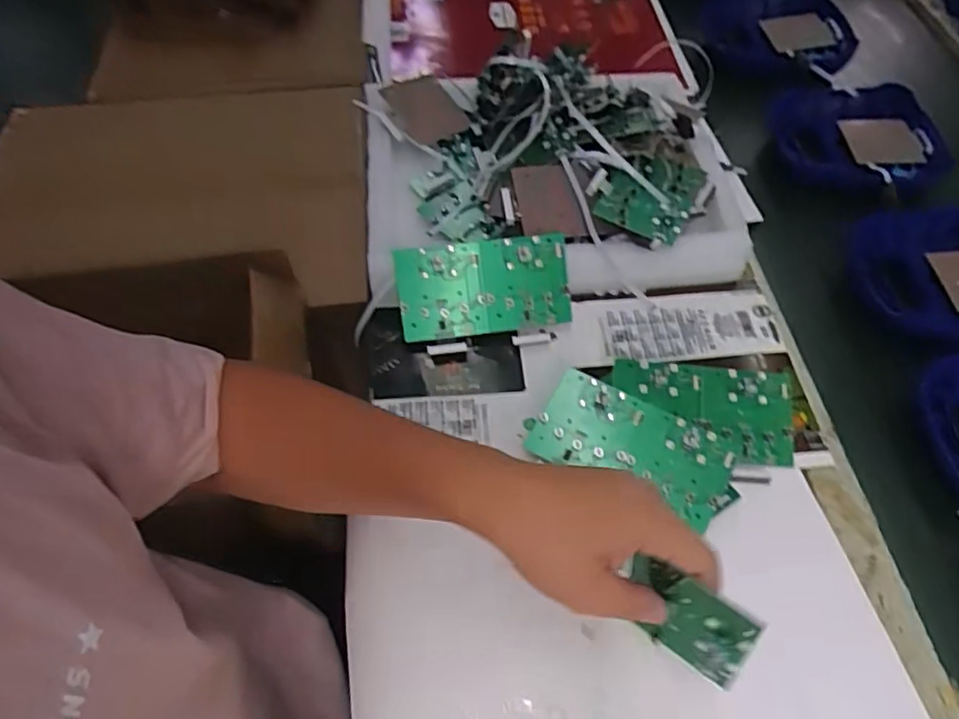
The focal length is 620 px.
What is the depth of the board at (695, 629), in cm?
37.2
